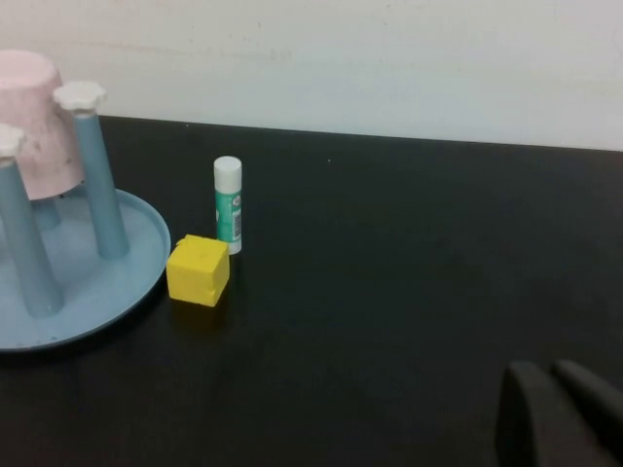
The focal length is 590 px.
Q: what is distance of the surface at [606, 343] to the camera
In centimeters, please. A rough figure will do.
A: ~38 centimeters
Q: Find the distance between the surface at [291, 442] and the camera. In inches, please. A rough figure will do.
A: ~12 inches
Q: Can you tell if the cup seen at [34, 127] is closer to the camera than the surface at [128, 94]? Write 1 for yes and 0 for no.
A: 1
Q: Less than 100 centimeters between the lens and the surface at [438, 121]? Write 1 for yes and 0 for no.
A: 1
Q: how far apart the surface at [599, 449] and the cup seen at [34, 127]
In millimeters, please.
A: ~342 millimeters
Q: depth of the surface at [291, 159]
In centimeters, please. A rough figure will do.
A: ~52 centimeters
